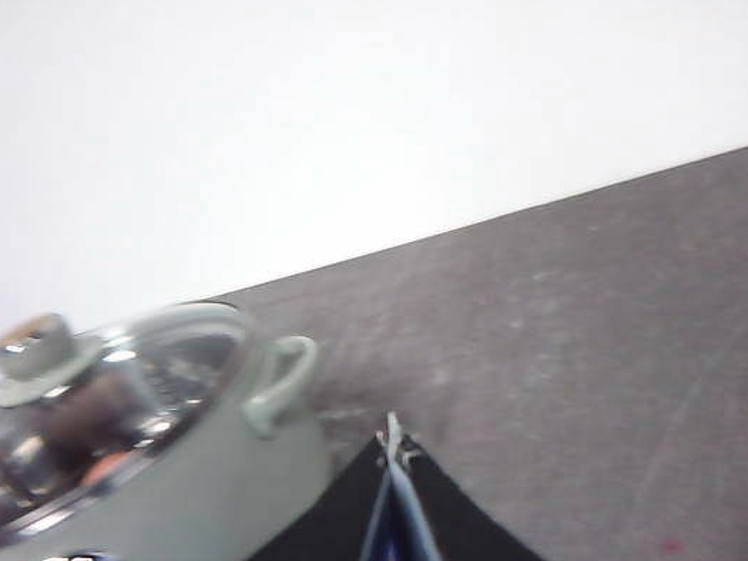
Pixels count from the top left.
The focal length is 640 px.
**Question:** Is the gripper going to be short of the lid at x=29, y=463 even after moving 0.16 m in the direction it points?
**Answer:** yes

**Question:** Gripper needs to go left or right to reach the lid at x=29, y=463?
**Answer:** Easy: left.

